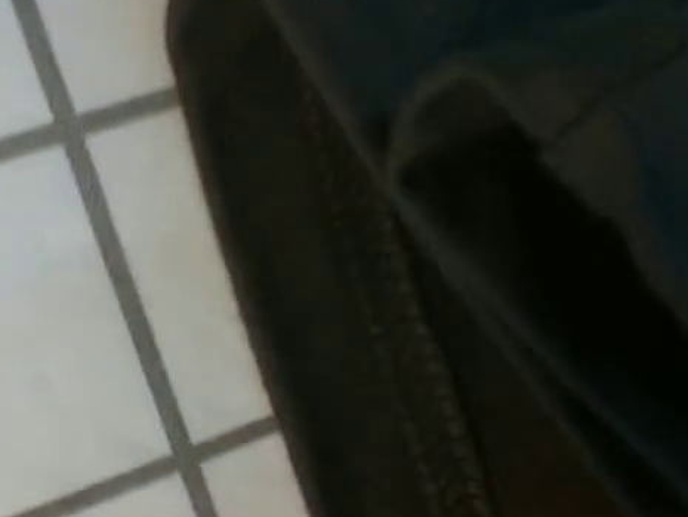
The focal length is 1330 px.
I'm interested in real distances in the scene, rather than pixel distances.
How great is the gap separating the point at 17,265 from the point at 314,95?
0.037 m

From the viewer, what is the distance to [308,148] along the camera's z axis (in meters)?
0.151

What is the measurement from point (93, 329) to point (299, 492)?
31mm

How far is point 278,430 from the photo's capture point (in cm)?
15.6

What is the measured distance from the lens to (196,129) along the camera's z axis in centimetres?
15.1

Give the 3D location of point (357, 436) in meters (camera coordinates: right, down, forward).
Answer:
(0.002, 0.021, 0.155)

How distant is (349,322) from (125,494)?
0.032 meters

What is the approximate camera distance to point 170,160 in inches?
5.98

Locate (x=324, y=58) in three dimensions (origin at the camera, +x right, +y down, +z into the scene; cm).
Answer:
(-0.2, -2.2, 14.7)

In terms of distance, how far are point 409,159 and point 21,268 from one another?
44 mm

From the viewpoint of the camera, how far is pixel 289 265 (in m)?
0.153

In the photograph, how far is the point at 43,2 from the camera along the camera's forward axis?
0.483 feet

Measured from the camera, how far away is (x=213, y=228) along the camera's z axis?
0.153 meters

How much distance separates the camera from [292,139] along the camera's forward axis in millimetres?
151

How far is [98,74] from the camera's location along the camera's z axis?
0.149m

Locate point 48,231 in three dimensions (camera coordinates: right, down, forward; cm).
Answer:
(-3.2, -0.3, 14.9)
